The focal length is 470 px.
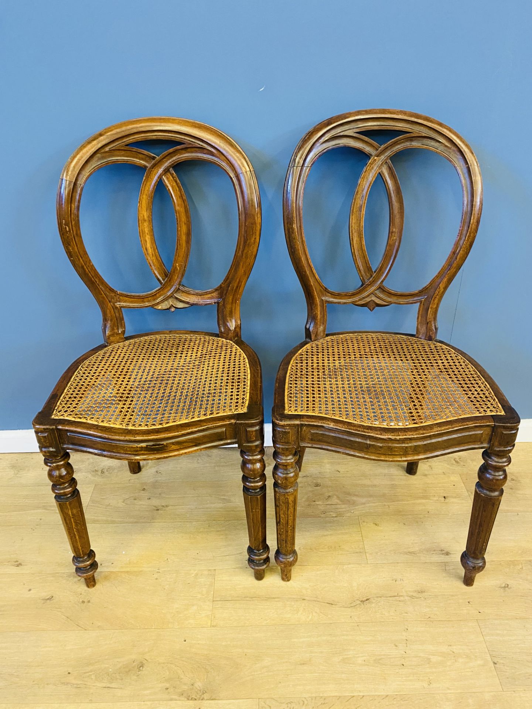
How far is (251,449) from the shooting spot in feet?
3.48

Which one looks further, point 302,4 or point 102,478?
point 102,478

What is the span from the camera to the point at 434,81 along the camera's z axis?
4.00 ft

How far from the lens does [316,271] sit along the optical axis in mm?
1399

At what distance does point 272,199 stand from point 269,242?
12 cm

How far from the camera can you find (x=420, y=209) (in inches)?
53.5

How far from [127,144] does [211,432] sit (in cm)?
78

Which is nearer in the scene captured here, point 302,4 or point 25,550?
point 302,4

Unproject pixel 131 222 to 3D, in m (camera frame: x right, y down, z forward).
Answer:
(-0.40, -0.39, 1.37)

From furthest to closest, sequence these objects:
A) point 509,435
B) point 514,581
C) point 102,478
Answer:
point 102,478 → point 514,581 → point 509,435

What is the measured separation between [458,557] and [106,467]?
1165 millimetres

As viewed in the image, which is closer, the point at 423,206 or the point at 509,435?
the point at 509,435

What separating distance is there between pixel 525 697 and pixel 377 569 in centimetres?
40

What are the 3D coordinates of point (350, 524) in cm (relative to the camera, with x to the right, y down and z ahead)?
(25, 51, 141)

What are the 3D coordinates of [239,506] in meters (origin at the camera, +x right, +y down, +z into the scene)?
(-0.08, 0.48, 1.48)

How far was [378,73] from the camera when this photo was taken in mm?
1210

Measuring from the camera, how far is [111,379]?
1171 millimetres

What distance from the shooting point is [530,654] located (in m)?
1.07

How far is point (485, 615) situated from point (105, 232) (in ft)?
4.75

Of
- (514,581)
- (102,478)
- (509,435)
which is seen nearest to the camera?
(509,435)

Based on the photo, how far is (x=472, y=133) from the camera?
49.9 inches

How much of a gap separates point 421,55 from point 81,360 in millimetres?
1186

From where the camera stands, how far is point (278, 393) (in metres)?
1.11
